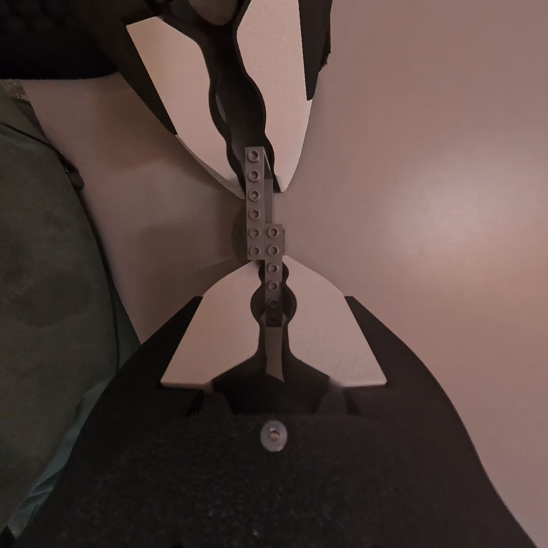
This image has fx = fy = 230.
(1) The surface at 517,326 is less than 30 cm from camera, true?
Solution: Yes
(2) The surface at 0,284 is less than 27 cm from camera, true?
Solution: Yes
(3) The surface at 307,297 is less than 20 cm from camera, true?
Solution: Yes
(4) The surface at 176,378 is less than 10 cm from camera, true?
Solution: Yes
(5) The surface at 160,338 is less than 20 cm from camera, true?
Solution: Yes
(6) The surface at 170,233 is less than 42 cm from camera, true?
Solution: Yes
